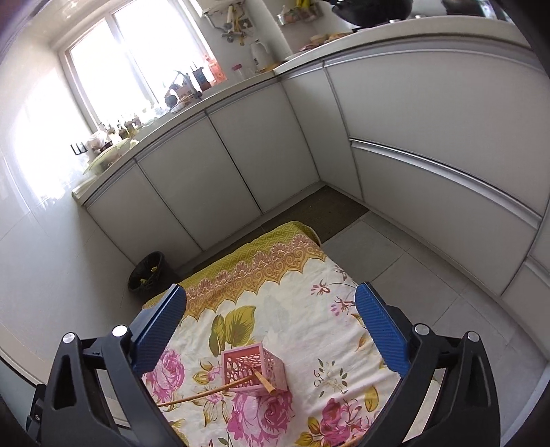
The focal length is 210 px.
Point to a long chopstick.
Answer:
(206, 392)

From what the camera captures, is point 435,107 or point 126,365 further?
point 435,107

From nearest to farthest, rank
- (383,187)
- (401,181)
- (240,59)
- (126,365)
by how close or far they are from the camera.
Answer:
(126,365) < (401,181) < (383,187) < (240,59)

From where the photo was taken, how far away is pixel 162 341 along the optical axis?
7.7cm

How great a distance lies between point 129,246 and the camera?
974 millimetres

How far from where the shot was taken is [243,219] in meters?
1.17

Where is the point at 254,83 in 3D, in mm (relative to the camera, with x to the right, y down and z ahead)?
(-78, -680, 832)

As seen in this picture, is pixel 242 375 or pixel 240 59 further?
pixel 240 59

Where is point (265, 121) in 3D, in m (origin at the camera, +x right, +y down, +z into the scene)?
(-0.029, -0.519, 0.954)

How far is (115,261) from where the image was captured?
87.3 centimetres

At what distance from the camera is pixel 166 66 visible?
1.09 metres

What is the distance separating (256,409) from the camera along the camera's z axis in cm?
28.0

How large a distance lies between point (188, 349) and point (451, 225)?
0.80 metres

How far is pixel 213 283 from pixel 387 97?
0.72 metres

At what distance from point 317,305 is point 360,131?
59.2 centimetres

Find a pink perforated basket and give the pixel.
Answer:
(256, 364)

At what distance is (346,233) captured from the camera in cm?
94.4

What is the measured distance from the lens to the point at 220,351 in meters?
0.41

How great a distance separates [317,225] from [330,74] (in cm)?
71.9
